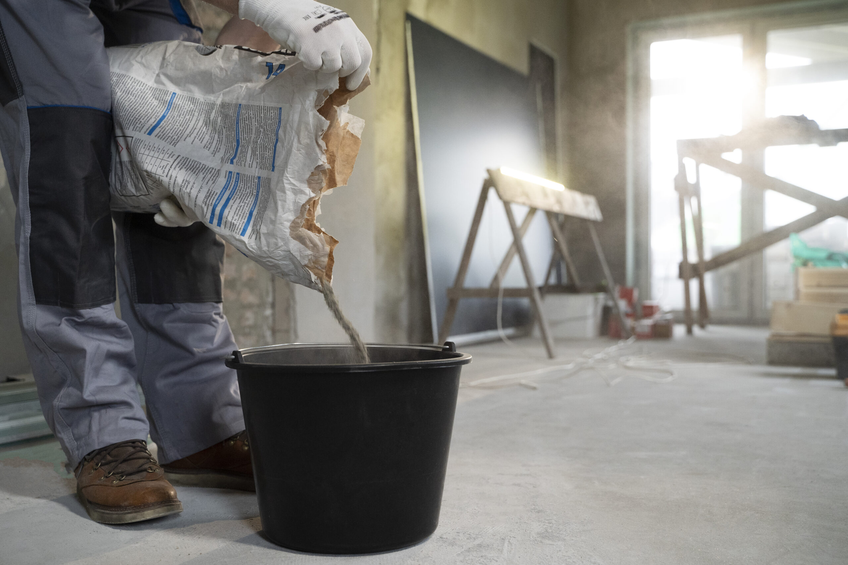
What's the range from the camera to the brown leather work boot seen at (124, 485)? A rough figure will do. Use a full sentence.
The estimated depth of the brown leather work boot seen at (124, 485) from the camera is 1.49 m.

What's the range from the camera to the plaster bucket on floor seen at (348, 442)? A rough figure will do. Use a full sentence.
The estimated depth of the plaster bucket on floor seen at (348, 442) from the camera is 1.36 m.

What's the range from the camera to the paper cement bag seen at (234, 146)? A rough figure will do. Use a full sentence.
The estimated depth of the paper cement bag seen at (234, 146) from the camera is 1.46 m.

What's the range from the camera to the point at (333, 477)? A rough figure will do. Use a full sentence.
The estimated depth of the point at (333, 477) from the camera is 1.37 m.

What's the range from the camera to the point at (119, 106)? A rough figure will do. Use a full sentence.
The estimated depth of the point at (119, 106) from the camera is 1.53 m.

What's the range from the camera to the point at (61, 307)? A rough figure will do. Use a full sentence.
The estimated depth of the point at (61, 307) from the camera is 1.52 m.

